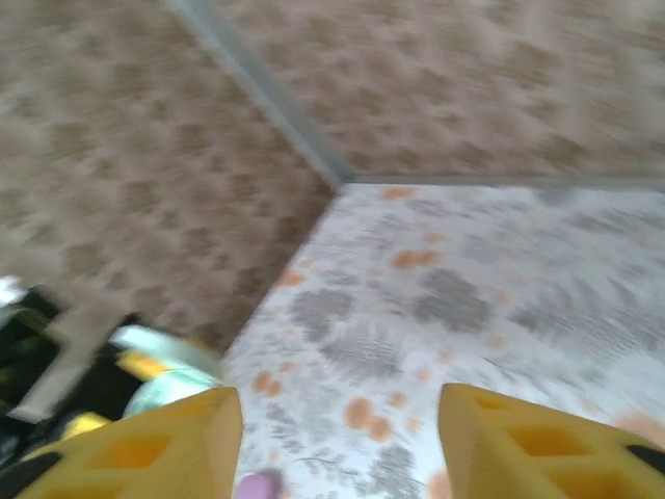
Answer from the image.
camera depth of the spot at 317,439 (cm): 52.7
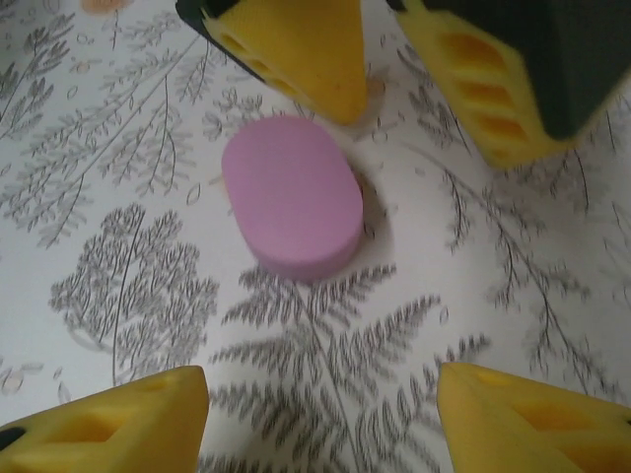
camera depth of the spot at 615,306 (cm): 12.7
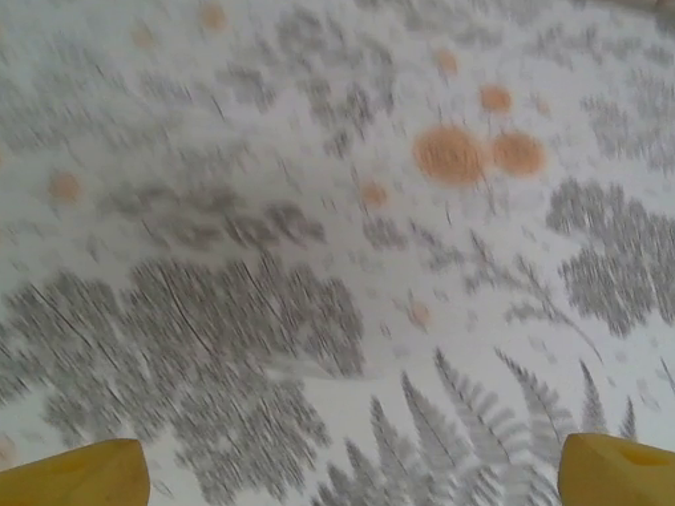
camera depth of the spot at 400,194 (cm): 26.9
